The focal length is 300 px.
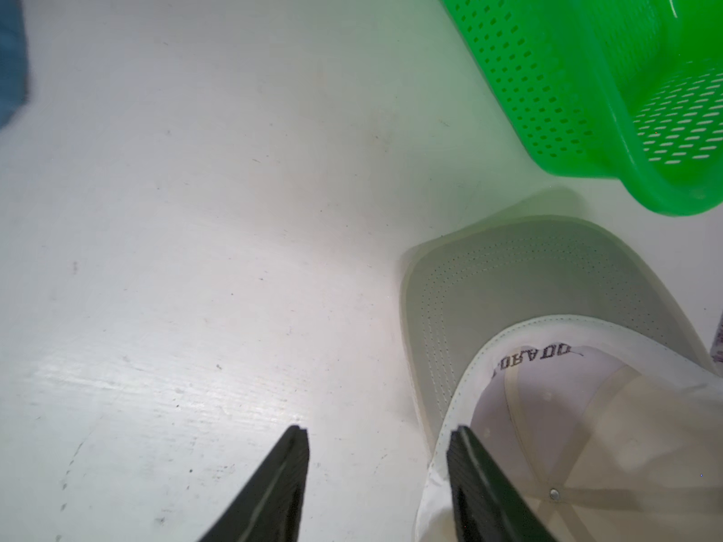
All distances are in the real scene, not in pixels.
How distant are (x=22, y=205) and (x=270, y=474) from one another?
0.198m

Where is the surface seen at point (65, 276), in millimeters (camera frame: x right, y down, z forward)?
(-164, 3, 176)

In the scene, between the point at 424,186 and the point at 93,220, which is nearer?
the point at 93,220

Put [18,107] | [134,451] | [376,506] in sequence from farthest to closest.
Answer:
[376,506] → [134,451] → [18,107]

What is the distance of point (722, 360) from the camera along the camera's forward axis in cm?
38.4

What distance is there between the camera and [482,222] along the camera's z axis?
238mm

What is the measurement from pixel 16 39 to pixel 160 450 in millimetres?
219

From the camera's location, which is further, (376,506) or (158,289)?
(376,506)

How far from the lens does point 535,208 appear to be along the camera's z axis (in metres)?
0.249

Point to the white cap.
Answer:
[547, 291]

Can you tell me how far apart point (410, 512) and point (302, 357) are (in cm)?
15.7

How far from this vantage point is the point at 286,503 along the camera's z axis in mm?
79

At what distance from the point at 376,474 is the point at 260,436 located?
95 mm

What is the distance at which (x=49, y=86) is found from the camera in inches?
6.50

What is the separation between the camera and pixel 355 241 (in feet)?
0.702

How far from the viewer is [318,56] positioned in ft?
0.642

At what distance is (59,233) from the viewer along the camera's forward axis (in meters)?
0.173

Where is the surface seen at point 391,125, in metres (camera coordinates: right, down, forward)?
(0.022, -0.095, 0.212)
